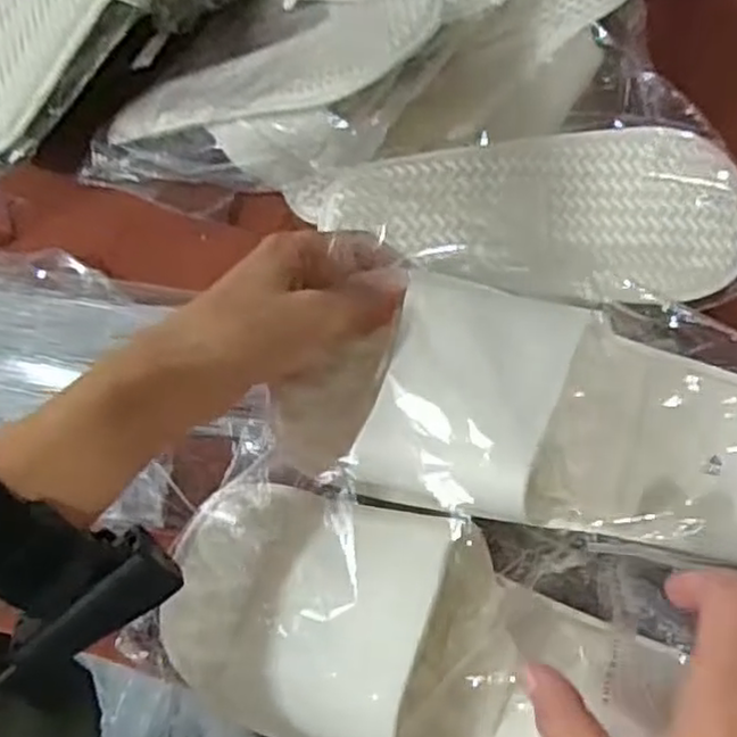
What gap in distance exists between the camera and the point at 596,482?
34.4cm

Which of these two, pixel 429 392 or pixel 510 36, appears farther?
pixel 510 36

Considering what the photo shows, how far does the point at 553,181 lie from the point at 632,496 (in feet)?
0.596

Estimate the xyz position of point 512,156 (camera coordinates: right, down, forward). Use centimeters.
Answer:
(8.1, -10.9, 44.0)

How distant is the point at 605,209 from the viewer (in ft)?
1.399

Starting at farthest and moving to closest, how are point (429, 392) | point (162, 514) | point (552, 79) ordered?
point (552, 79)
point (162, 514)
point (429, 392)

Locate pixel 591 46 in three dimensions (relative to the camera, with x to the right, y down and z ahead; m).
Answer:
(0.129, -0.174, 0.464)

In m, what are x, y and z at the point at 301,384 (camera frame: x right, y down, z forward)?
(-0.028, 0.011, 0.380)

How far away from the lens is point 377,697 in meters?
0.295

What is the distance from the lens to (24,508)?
292 mm

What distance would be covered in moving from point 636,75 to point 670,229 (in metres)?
0.107

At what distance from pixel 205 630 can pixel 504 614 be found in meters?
0.139

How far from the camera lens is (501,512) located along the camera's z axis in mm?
300

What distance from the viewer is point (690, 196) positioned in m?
0.431

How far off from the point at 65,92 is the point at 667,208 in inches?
14.65

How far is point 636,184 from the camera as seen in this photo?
0.432m

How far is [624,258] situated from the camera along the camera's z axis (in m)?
0.413

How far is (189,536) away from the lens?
0.384m

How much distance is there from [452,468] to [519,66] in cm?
26.2

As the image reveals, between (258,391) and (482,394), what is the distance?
11.5cm

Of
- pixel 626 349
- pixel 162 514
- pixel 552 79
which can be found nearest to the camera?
pixel 626 349

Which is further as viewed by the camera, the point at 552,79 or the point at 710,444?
the point at 552,79
